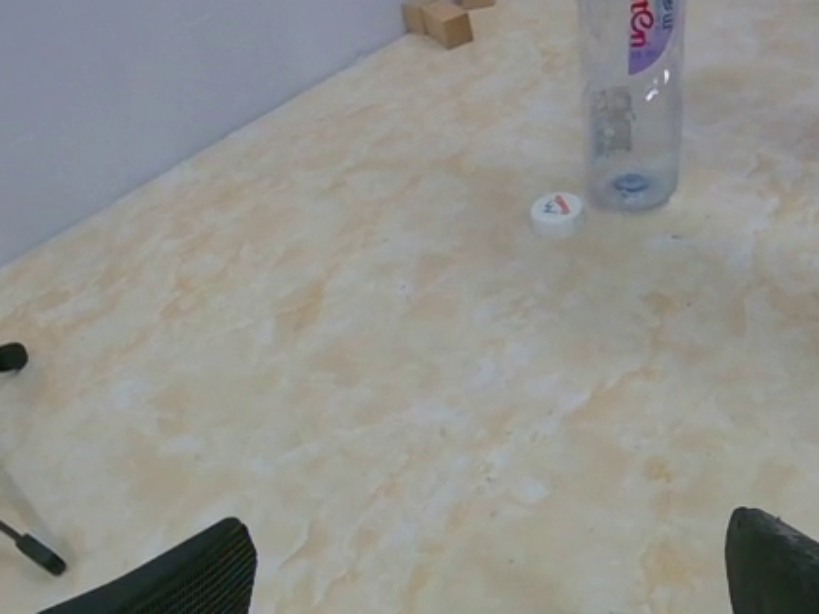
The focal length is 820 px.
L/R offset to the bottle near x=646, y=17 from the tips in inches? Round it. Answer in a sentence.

The sideways correction needed to align the end effector with the bottle near x=646, y=17 is 3 inches to the right.

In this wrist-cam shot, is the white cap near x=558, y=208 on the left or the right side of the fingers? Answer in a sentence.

To bring the tool in line with the white cap near x=558, y=208, nudge it right.

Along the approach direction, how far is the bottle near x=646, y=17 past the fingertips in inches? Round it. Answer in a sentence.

In the pointing direction, the distance still to close between the jaws and the bottle near x=646, y=17 is 13 inches.

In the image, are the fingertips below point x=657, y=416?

Yes.

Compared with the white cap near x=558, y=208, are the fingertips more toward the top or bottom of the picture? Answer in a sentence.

The fingertips are closer to the bottom edge than the white cap near x=558, y=208.

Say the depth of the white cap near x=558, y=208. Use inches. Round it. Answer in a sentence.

The white cap near x=558, y=208 lies at roughly 19 inches from the camera.

